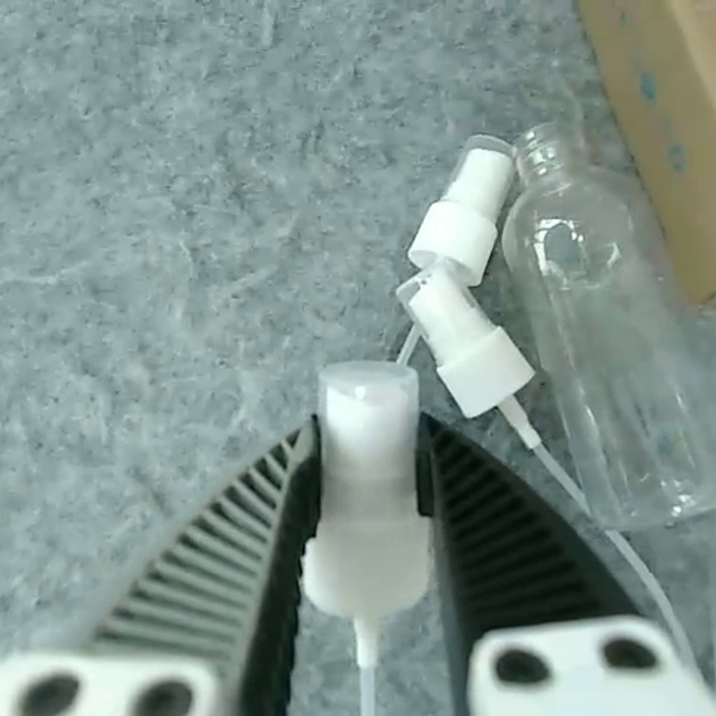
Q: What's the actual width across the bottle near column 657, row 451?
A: 1.9 inches
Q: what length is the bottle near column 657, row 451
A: 5.2 inches
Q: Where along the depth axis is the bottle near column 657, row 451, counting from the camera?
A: 7.7 inches
